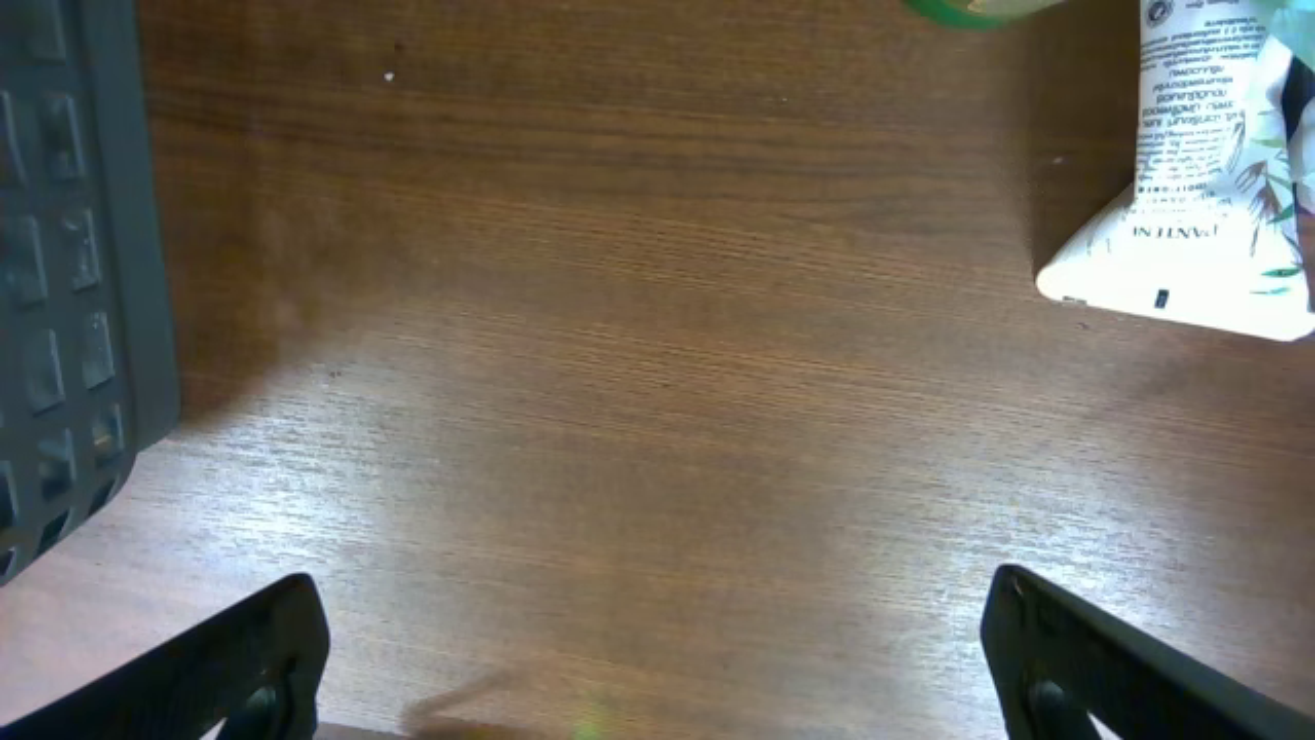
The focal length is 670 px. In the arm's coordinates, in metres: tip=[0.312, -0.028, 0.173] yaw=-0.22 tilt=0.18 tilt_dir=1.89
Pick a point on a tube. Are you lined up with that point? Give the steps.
Tube: pixel (1184, 255)
Where the gripper would land: (700, 321)
Gap right in the picture ≈ 0.149 m
Gap up in the picture ≈ 0.038 m
Picture right, in the arm's axes = (cos(yaw), sin(yaw)) = (cos(-0.22), sin(-0.22)) = (0.976, -0.218)
Picture up, in the arm's axes = (-sin(yaw), cos(yaw)) = (0.218, 0.976)
Move = gap right × picture right + gap up × picture up = 0.149 × (0.976, -0.218) + 0.038 × (0.218, 0.976) = (0.154, 0.005) m
Target = tip + move = (0.312, -0.028) + (0.154, 0.005) = (0.466, -0.023) m
Length of the move = √(0.154² + 0.005²) = 0.154 m
Lined up (within 0.02 m)? 0.154 ≥ 0.02, so no
